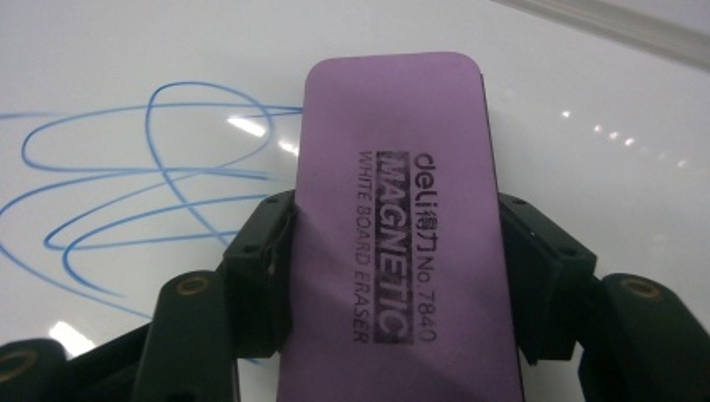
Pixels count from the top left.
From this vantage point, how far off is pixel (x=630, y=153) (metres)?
The depth is 0.124 metres.
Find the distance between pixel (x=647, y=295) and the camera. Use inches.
2.4 inches, roughly.
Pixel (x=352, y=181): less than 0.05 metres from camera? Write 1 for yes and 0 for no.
0
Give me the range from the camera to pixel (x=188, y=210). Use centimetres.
12.0 centimetres from the camera.
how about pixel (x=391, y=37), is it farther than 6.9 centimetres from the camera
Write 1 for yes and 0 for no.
1
